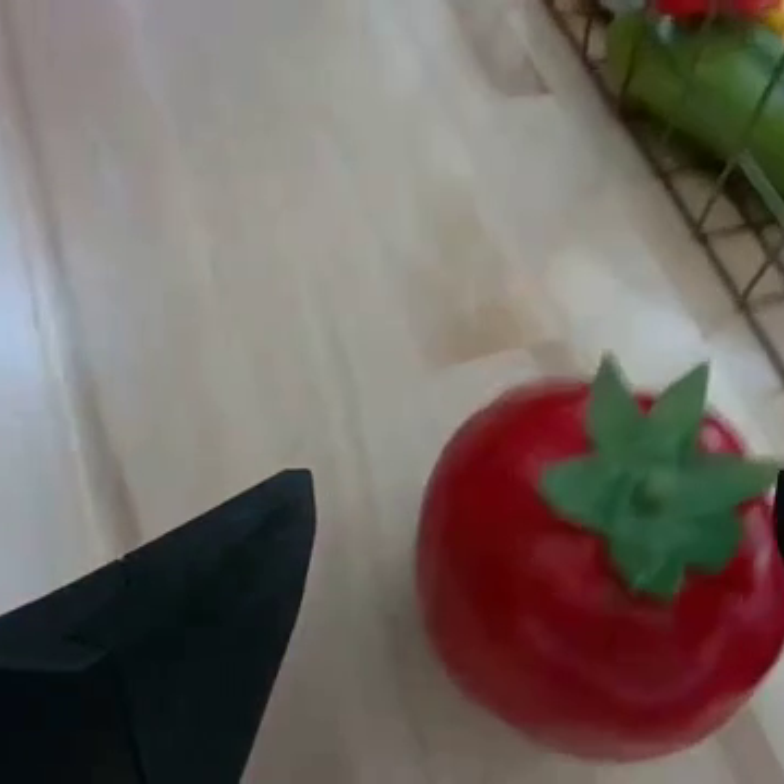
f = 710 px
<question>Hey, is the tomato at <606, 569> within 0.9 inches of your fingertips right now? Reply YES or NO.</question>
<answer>YES</answer>
